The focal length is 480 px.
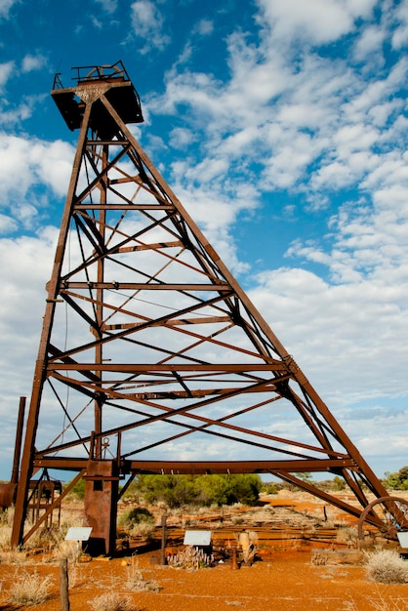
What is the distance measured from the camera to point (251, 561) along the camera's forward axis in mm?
10008

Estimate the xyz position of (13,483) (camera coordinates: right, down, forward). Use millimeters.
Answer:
(-5744, 5362, 14508)

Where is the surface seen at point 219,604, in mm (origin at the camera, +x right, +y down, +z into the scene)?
(213, 4219, 6797)

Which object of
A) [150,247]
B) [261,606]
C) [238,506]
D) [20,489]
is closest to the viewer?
[261,606]

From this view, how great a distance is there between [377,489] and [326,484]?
36332mm

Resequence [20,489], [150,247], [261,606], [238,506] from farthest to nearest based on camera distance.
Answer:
[238,506], [150,247], [20,489], [261,606]

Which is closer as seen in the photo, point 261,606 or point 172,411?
point 261,606

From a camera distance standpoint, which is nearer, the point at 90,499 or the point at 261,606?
the point at 261,606

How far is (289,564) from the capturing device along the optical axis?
9.98 meters

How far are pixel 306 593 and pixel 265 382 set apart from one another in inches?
181

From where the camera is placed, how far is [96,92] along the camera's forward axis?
44.4 ft

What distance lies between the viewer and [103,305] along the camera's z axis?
11633mm

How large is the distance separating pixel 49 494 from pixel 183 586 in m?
11.9

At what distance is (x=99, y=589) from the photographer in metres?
7.68

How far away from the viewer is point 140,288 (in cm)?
1126

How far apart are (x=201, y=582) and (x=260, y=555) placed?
3.19 meters

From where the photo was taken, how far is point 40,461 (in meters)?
11.1

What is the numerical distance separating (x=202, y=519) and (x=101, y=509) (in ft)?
29.4

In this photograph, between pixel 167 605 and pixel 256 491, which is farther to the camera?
pixel 256 491

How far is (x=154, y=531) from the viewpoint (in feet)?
50.9

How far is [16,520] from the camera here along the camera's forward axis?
10320mm

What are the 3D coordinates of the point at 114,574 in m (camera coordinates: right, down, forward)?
(-1.65, 4.97, 8.91)

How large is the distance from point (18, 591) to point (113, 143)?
35.1 ft
